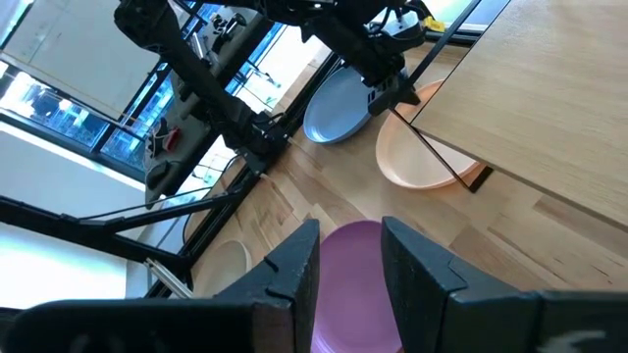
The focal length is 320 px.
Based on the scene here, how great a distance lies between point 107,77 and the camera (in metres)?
2.824

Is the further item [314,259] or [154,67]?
[154,67]

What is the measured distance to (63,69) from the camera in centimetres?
268.7

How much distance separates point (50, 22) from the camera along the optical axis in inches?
98.43

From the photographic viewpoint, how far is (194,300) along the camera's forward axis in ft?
0.119

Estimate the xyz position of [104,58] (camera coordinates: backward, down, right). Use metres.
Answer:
(-2.740, -1.035, -1.880)

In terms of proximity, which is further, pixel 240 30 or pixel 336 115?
pixel 240 30

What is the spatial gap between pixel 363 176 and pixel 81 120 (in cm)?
347.6

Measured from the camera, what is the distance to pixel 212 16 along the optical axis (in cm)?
109.8

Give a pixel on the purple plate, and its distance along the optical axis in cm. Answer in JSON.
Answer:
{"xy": [349, 265], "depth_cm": 47.0}

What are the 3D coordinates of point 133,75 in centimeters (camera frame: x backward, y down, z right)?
(-288.1, -92.4, -170.3)

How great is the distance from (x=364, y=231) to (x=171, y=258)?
534 mm

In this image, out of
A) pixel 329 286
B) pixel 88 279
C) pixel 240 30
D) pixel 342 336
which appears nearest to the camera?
pixel 342 336

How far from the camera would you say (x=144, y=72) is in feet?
9.498

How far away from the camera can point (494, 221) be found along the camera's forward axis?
36.7cm

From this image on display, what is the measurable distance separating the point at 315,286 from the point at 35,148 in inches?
151.12

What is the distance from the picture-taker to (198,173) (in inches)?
41.31

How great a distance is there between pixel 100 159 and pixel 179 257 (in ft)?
10.323

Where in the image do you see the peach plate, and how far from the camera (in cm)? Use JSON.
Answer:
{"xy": [417, 161], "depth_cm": 48.0}
